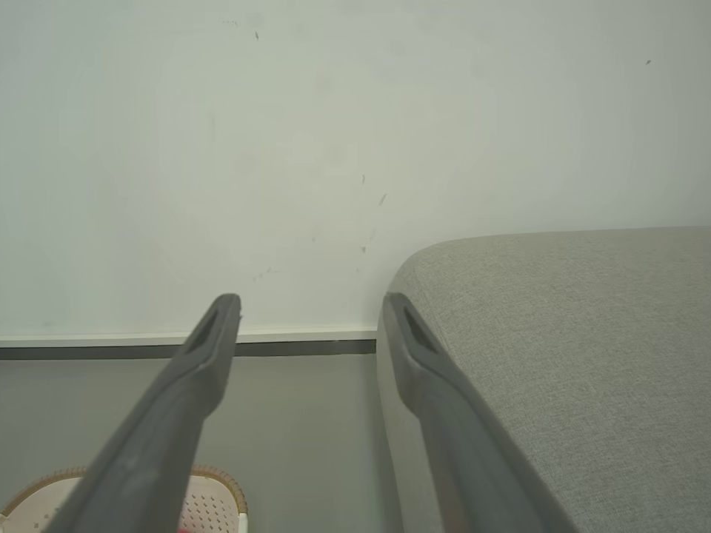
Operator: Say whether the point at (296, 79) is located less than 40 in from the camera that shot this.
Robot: yes
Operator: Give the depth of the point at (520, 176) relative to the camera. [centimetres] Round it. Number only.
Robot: 60
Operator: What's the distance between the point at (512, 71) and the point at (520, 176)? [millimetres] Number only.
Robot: 153
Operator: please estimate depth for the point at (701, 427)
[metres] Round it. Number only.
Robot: 0.22
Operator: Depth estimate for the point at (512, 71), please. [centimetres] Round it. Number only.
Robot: 53
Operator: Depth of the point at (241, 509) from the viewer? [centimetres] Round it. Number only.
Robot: 36
